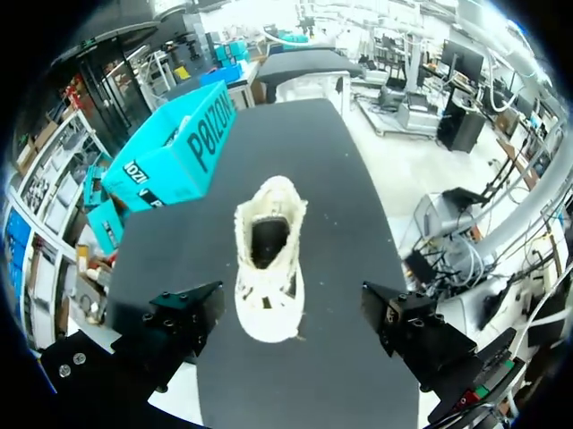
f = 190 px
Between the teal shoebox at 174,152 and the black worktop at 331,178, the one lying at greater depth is the black worktop.
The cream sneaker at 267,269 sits 0.21m from the camera.
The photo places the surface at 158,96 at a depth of 2.38m.
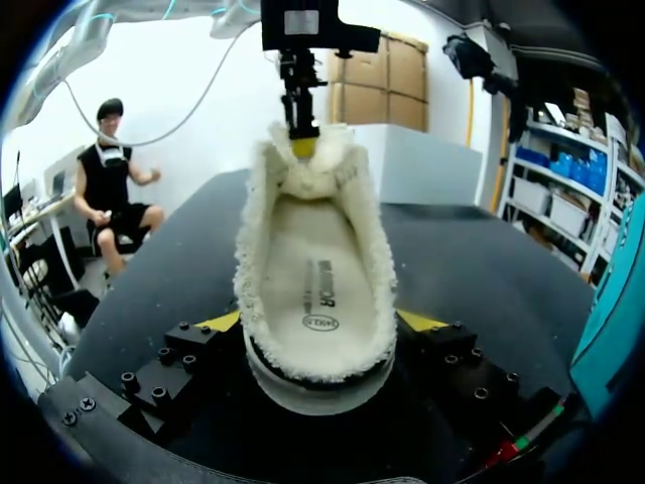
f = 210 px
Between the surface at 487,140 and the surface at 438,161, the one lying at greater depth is the surface at 487,140.
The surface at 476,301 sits 0.14m from the camera.
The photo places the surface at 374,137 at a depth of 0.36m.
